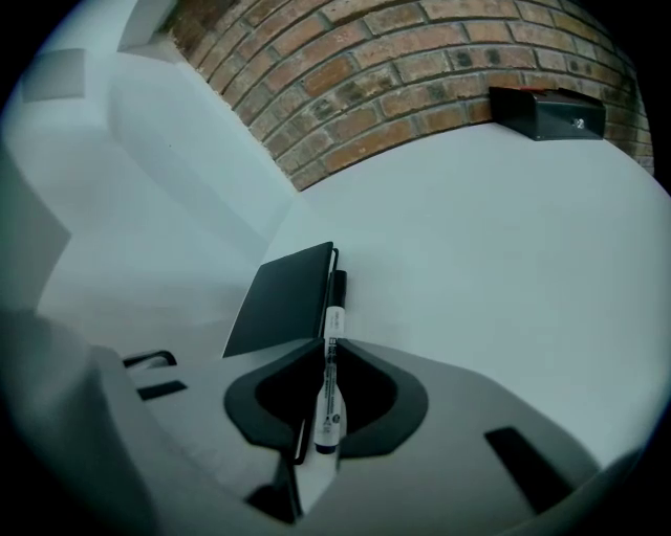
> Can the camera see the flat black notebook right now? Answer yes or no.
Yes
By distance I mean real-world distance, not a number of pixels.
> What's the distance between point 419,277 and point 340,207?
18.2 cm
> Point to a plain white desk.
471,251
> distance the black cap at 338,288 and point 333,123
36.5 cm
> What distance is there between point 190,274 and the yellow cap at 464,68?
Can't see any yellow cap
